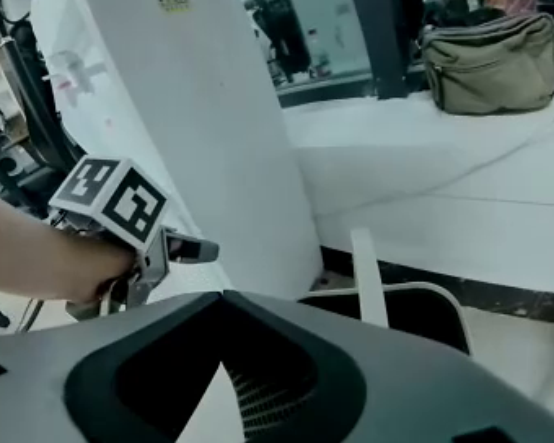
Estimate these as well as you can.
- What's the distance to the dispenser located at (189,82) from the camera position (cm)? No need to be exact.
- 27 cm
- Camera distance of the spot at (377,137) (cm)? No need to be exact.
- 43 cm
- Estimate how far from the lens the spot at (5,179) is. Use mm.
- 633 mm
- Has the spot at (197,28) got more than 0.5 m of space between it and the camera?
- no
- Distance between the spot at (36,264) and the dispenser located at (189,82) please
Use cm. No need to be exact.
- 27 cm
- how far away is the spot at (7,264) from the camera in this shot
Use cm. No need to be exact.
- 12 cm
